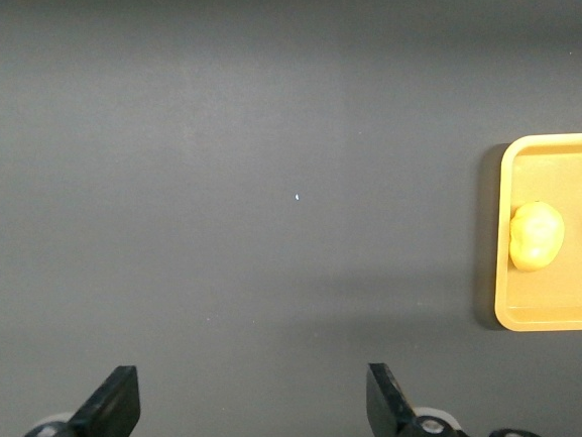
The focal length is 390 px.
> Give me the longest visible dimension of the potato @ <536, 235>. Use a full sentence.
The overall length of the potato @ <536, 235> works out to 9.1cm.
